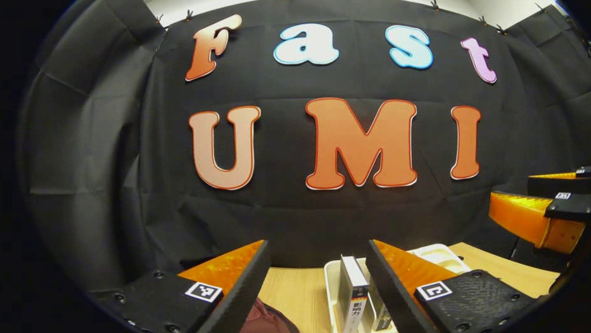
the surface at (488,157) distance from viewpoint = 0.549 metres.
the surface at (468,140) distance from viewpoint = 0.546 metres.
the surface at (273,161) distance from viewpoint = 0.623 metres.
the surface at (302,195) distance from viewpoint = 0.637 metres.
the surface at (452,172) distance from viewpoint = 0.576 metres.
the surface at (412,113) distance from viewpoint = 0.555 metres.
